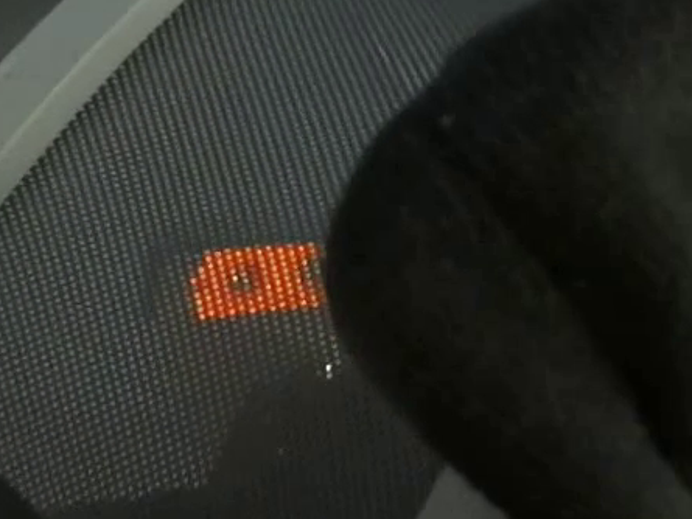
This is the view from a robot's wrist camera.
Prompt: What's the length of the vector from point x=465, y=185 to point x=431, y=297 (m)?
Response: 0.013

Prompt: At what distance from the camera does point x=510, y=443 appear (m)?
Response: 0.120

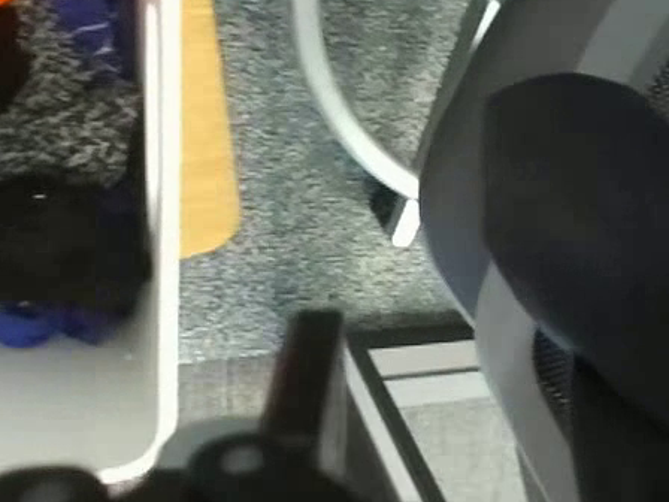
Prompt: What's the length of the vector from point x=386, y=48 to point x=253, y=313 (m)?
Response: 0.393

Prompt: At what distance from the camera does point x=84, y=413 appear (m)?
Response: 0.518

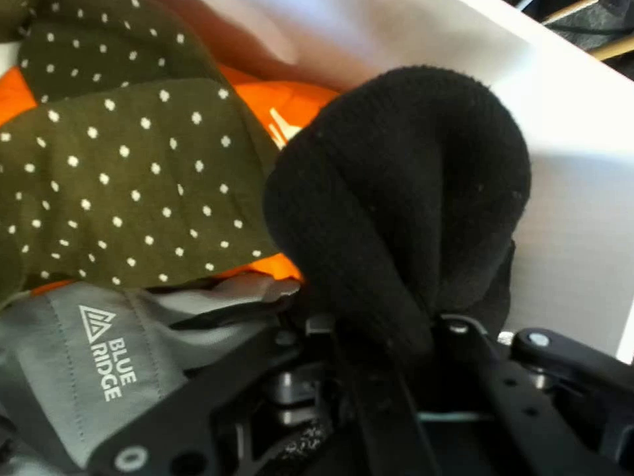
Prompt: What's the length of the vector from point x=162, y=326 to point x=45, y=238 (m)?
Response: 0.065

Prompt: At what distance from the camera does point x=369, y=213 appear (m)?
Response: 0.121

